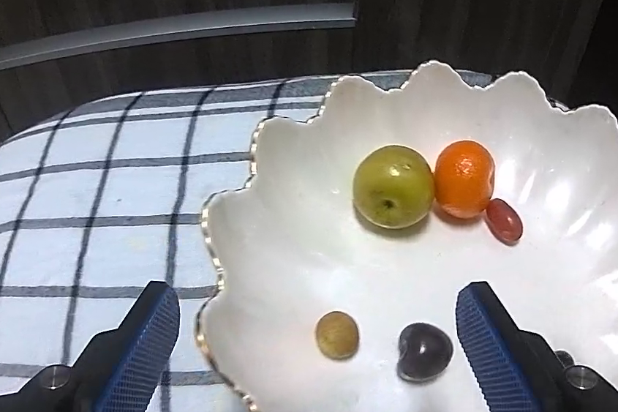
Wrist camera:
### Suppose you tipped the photo onto its side so its top edge faced right. Which of the green fruit near (392, 195) or the dark cherry near (423, 352) would sit nearer the left edge?
The dark cherry.

### To approach the green fruit near (392, 195) from the side away from the cherry tomato near (504, 219), do I come in from the right or left, in the camera view?
Left.

